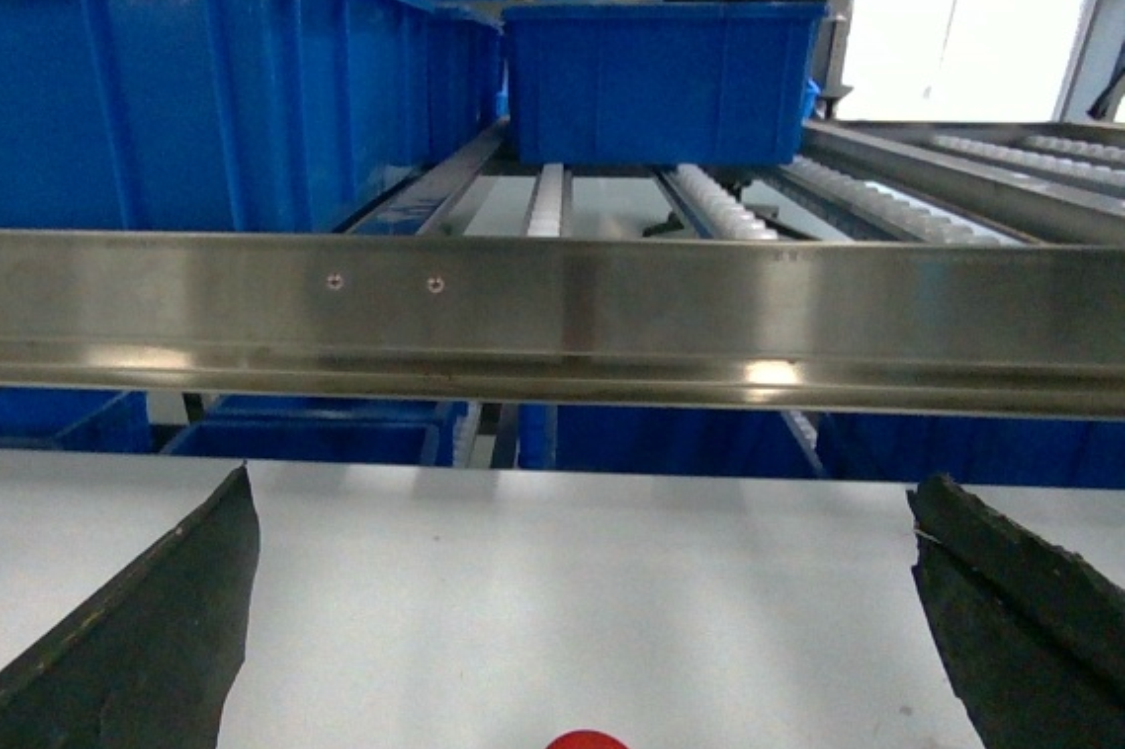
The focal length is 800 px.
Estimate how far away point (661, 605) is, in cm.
42.8
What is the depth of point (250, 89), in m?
0.423
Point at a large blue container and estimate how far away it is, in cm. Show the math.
Pixel: (617, 83)
Endpoints: (511, 83), (803, 83)
Size in the image = 803 - 511 = 292 px
Actual size ≈ 32.7 cm
Depth = focal length * actual size / size in the image = 800 * 32.7 / 292 = 89.6 cm
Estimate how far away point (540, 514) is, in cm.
49.2
